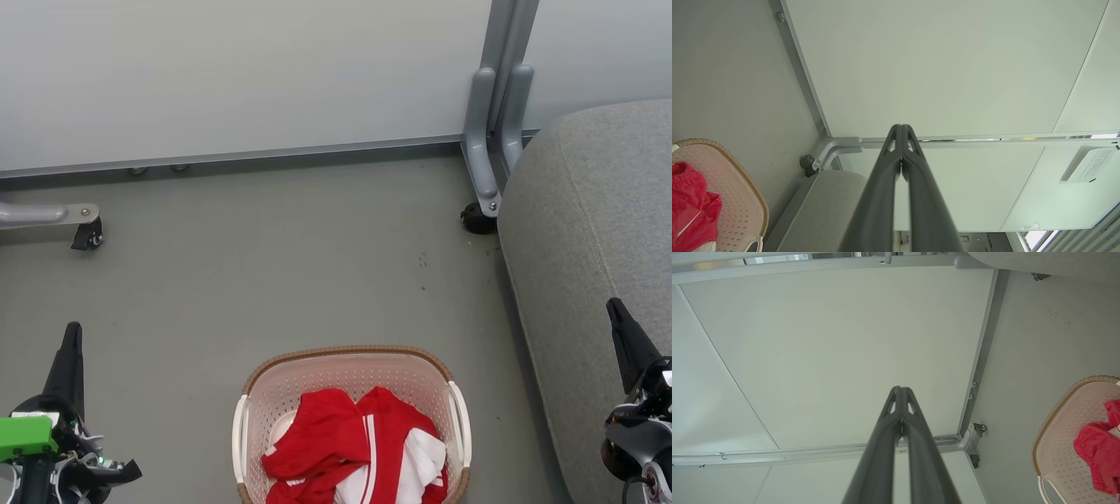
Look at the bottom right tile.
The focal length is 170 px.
Question: depth from camera for the surface at (819, 297)
In inches, please. Just the number.
Answer: 25.6

Question: Is the surface at (992, 444) nearer the camera than the basket at (1064, 434), or is it the reverse?
Answer: basket at (1064, 434)

Question: Give me the range from the camera to the surface at (808, 435). In inches, please. Just the number.
Answer: 40.8

Question: What's the range from the camera to the surface at (820, 297)? In inches, please. Just the number.
Answer: 25.5

Question: Is the surface at (771, 261) or the surface at (986, 429) the nearer one?
Answer: surface at (771, 261)

Question: How far apart are the surface at (819, 297) and the basket at (1064, 434) in real space, point to point? In inches, please. Just the number.
Answer: 33.5

Question: how far away is the surface at (1026, 421) from the camera in this shot
In inches, please. Just the number.
Answer: 24.7

